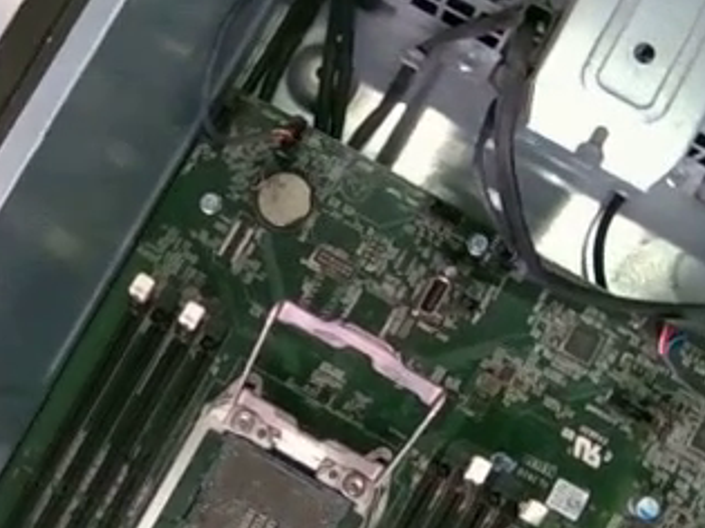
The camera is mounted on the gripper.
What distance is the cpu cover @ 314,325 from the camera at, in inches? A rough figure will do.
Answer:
13 inches.
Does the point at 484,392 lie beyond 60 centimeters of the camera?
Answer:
No.
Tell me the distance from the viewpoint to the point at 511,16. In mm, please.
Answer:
315 millimeters.
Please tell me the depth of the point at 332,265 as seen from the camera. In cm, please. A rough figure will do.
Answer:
33 centimeters.
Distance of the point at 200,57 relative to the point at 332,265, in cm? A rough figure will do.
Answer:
9 centimeters.
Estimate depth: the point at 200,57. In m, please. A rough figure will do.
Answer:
0.29 meters.
